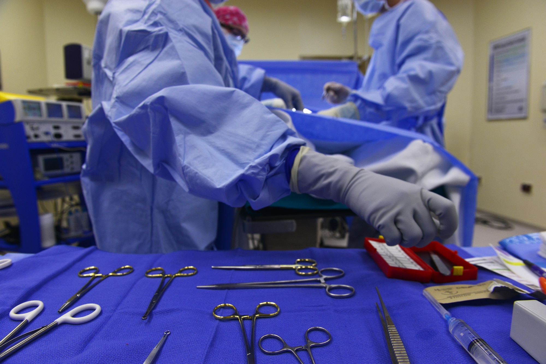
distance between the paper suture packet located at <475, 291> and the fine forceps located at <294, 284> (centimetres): 20
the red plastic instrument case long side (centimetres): 13
